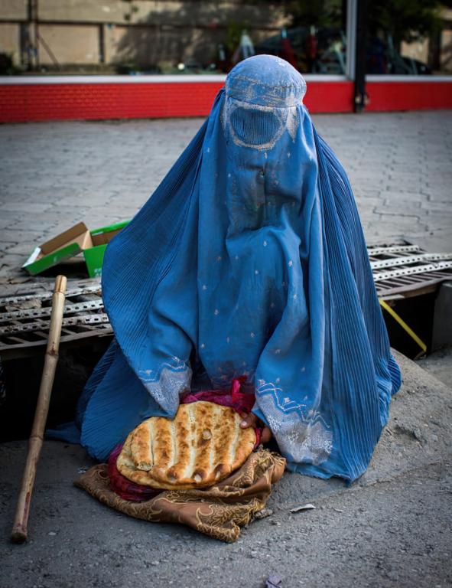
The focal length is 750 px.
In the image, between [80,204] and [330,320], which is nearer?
[330,320]

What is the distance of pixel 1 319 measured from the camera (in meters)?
3.70

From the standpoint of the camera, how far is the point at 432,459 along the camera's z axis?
3.04 m

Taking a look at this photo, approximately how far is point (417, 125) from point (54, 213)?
7.39 metres

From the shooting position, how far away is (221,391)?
114 inches

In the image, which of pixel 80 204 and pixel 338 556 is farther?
pixel 80 204

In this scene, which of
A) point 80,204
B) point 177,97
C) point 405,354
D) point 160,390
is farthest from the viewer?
point 177,97

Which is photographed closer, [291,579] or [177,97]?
[291,579]

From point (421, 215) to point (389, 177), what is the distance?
5.79 feet

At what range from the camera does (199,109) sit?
12398 mm

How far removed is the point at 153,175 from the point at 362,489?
5.49m

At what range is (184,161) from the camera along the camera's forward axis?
2.95 meters

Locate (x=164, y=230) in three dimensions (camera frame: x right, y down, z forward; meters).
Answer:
(-0.25, -0.26, 3.02)

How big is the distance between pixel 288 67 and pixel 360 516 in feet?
5.38

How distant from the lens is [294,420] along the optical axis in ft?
9.01

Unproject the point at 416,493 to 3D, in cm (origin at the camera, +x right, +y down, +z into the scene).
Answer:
(72, 76, 283)

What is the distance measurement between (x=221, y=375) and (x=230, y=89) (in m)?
1.07

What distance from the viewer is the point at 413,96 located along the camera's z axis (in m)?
13.7

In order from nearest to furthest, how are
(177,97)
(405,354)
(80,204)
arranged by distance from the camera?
(405,354) < (80,204) < (177,97)

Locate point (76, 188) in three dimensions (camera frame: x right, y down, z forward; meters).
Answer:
(-1.45, -1.02, 7.23)

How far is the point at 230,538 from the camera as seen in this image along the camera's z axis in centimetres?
246

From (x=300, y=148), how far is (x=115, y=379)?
1.21 m

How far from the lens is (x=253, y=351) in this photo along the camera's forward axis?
2848 mm
